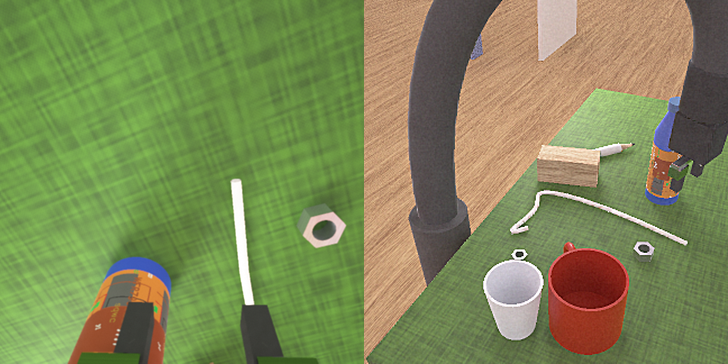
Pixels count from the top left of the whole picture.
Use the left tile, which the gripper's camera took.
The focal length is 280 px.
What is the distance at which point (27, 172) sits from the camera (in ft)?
0.659

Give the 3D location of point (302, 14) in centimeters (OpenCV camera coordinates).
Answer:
(6.8, -9.5, 15.8)

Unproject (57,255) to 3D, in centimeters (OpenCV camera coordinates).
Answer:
(-9.8, 5.8, 22.6)

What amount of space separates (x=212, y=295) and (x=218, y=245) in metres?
0.049

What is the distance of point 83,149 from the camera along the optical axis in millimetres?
193

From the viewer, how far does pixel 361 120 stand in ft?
0.582

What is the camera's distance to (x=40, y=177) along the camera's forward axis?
202 mm

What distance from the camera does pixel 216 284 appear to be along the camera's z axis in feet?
0.757

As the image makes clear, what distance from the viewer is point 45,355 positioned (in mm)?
269

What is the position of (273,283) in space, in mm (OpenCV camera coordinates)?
(75, 83, 228)

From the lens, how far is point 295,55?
6.52 inches

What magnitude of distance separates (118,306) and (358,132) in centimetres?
18.9

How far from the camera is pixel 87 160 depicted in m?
0.196

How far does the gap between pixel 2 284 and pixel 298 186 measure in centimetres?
24.9

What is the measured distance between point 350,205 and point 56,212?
0.214 m

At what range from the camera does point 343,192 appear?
0.643ft
